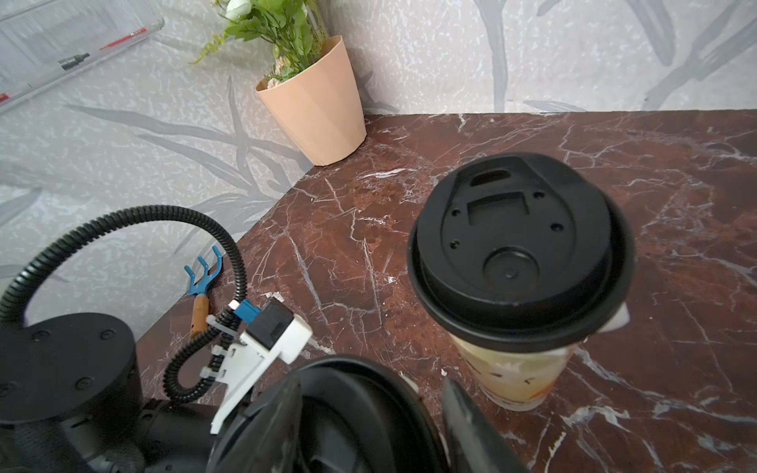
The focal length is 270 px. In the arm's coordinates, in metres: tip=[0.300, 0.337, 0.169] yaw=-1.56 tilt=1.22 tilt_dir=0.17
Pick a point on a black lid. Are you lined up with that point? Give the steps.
Black lid: at (521, 248)
Going straight down, the gripper lands at: (371, 390)
Error right in the picture ≈ 0.063 m
Error up in the picture ≈ 0.040 m
Picture right, in the arm's axes = (cos(yaw), sin(yaw)) = (cos(-1.56), sin(-1.56)) = (0.011, -1.000)
Picture up, in the arm's axes = (-sin(yaw), cos(yaw)) = (1.000, 0.011)
Move = error right × picture right + error up × picture up = 0.063 × (0.011, -1.000) + 0.040 × (1.000, 0.011) = (0.041, -0.063) m
Goal = tip + move = (0.300, 0.337) + (0.041, -0.063) = (0.341, 0.274) m
Distance to move = √(0.041² + (-0.063)²) = 0.075 m
Lined up (within 0.02 m)? 0.075 ≥ 0.02, so no
